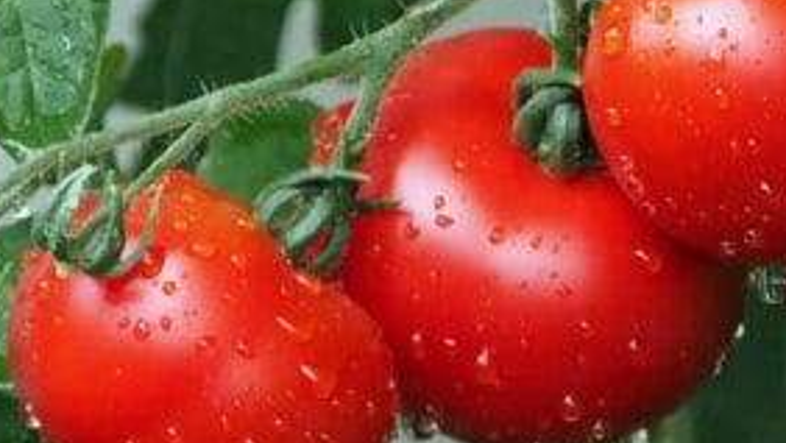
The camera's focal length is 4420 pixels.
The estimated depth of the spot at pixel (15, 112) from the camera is 66.1 centimetres.
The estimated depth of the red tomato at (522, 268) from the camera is 65.6 centimetres.
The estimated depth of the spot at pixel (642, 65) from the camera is 62.6 centimetres.
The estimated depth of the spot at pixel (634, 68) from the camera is 62.7 centimetres.
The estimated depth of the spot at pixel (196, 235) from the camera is 64.5 centimetres.
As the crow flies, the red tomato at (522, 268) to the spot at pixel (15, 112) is 7.9 centimetres.
